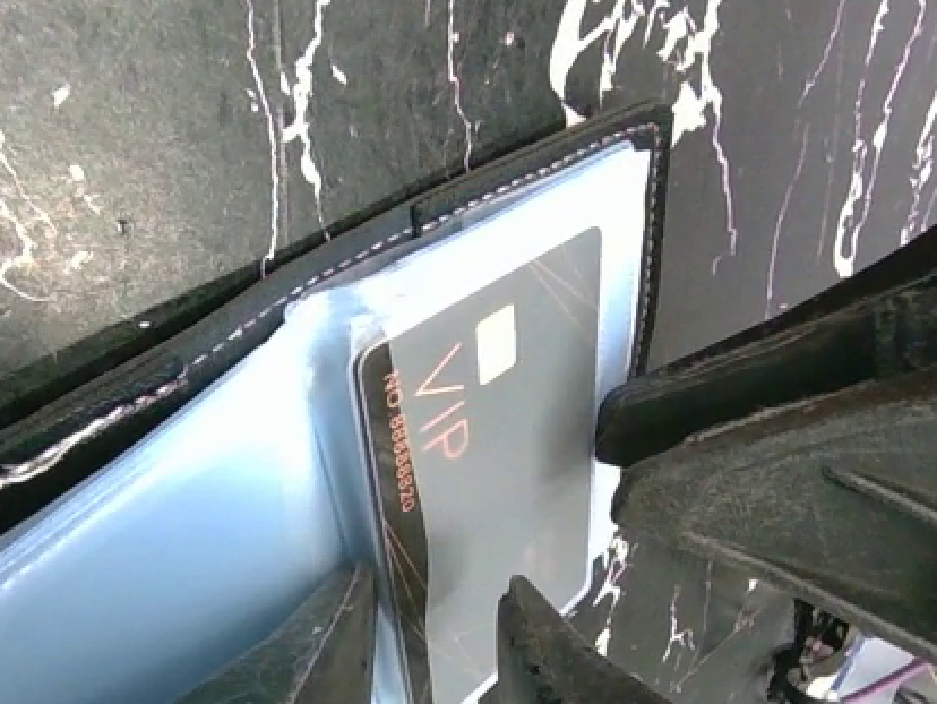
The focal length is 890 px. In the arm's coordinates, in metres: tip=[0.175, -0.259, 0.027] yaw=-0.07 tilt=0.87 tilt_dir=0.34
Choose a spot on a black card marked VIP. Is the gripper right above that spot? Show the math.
Black card marked VIP: pixel (496, 453)
Where the gripper would land: (423, 588)
Offset right in the image ≈ 0.018 m
Offset up in the image ≈ 0.019 m
Image right, in the arm's axes = (cos(yaw), sin(yaw)) = (cos(-0.07), sin(-0.07)) = (0.998, -0.070)
Image up, in the arm's axes = (-sin(yaw), cos(yaw)) = (0.070, 0.998)
Move = offset right × image right + offset up × image up = 0.018 × (0.998, -0.070) + 0.019 × (0.070, 0.998) = (0.019, 0.018) m
Target = tip + move = (0.175, -0.259) + (0.019, 0.018) = (0.194, -0.241) m
Distance to move = √(0.019² + 0.018²) = 0.026 m
Lined up (within 0.02 m)? 0.026 ≥ 0.02, so no
